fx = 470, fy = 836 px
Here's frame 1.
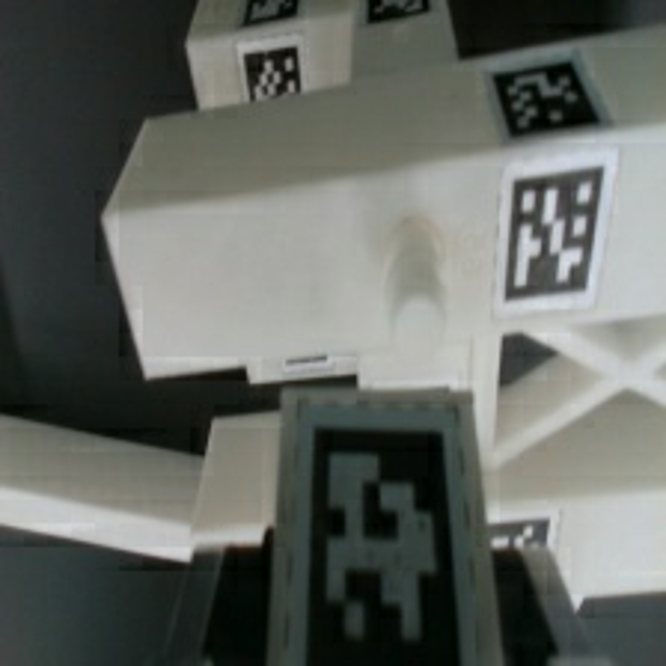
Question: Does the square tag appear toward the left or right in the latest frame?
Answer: Right

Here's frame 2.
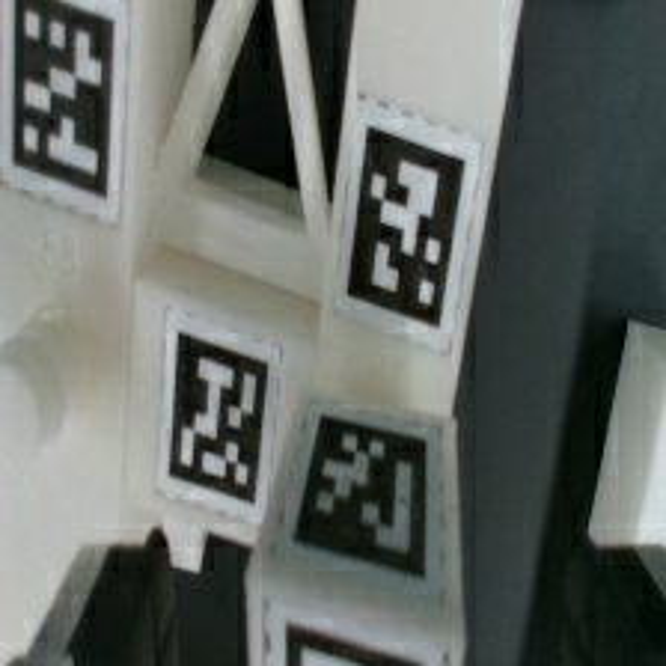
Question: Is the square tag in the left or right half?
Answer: Left

